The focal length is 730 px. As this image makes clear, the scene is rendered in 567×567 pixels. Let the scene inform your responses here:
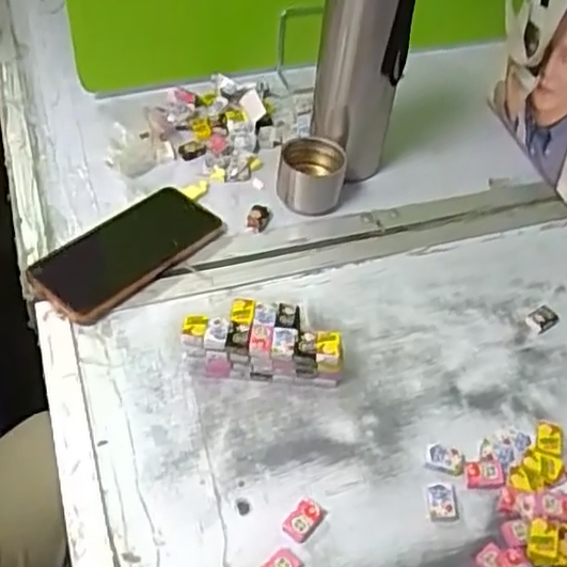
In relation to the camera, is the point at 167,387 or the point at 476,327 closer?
the point at 167,387

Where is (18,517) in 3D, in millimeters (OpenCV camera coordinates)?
(-192, 169, 529)

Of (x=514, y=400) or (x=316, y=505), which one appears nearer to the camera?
(x=316, y=505)

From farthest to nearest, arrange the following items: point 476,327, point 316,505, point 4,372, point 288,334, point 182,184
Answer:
1. point 4,372
2. point 182,184
3. point 476,327
4. point 288,334
5. point 316,505

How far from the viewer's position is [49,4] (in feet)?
2.920

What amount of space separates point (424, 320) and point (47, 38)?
1.851 feet

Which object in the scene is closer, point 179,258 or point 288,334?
point 288,334

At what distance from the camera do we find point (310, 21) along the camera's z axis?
782 mm

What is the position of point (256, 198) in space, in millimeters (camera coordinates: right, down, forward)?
(-26, -82, 696)

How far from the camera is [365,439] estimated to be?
537 mm

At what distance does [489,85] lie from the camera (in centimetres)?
79.7

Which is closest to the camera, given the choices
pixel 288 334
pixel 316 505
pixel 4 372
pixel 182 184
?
pixel 316 505

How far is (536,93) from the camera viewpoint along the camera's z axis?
693 mm

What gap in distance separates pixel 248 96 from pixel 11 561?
19.75 inches

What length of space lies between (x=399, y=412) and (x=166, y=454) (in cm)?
17.6

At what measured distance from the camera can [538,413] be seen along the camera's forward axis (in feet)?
1.823

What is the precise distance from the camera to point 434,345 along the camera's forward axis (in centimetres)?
59.9

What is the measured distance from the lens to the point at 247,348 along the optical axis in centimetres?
54.1

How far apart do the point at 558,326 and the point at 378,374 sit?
6.56 inches

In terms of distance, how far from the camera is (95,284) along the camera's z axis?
60.7cm

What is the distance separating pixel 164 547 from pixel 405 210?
1.272 ft

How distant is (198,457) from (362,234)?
272mm

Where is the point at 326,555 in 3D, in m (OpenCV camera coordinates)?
(0.028, 0.177, 0.477)
